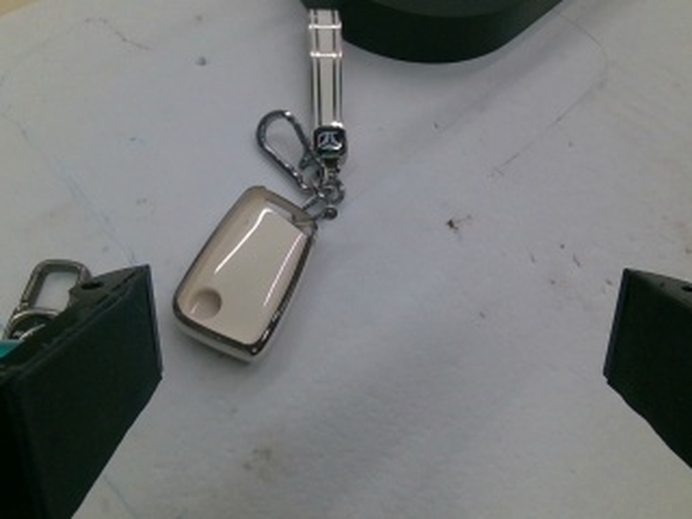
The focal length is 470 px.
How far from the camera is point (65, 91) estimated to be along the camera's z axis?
0.742 ft

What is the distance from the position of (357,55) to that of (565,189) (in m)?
0.130

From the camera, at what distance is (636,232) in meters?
0.225

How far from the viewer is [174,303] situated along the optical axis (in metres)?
0.172

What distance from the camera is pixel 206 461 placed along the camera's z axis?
0.163 meters

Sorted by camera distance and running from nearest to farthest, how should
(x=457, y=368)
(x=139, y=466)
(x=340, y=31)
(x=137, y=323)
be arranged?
(x=137, y=323)
(x=139, y=466)
(x=457, y=368)
(x=340, y=31)

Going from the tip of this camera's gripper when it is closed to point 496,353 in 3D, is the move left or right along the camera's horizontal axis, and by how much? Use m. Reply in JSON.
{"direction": "right", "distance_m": 0.053}

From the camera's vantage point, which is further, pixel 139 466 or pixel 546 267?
pixel 546 267

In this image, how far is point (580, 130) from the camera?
9.85 inches

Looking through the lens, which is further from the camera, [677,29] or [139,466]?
[677,29]

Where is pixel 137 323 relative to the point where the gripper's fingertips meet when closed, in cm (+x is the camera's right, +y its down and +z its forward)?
(-4.6, 0.6, -2.7)

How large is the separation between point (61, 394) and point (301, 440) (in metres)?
0.119

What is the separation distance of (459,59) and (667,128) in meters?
0.119

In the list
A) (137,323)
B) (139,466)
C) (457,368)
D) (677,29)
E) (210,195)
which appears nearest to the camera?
(137,323)

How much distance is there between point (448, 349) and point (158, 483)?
117mm

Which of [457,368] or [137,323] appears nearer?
[137,323]

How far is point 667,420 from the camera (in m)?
0.082

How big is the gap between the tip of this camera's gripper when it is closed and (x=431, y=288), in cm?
9.3

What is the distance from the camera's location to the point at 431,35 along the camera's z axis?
24.3cm

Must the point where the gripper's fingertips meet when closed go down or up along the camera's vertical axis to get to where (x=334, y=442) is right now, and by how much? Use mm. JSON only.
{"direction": "down", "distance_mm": 60}

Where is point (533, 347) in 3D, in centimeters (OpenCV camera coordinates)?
(7.7, 3.6, 19.4)

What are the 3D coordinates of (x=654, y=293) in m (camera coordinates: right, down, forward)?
(0.056, 0.006, 0.085)

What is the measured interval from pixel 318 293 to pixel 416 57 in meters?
0.147

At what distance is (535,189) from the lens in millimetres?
230

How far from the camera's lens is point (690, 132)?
0.259m

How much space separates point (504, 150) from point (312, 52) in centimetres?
10.9

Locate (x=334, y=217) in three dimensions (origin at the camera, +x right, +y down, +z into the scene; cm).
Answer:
(-0.5, -1.9, 21.1)
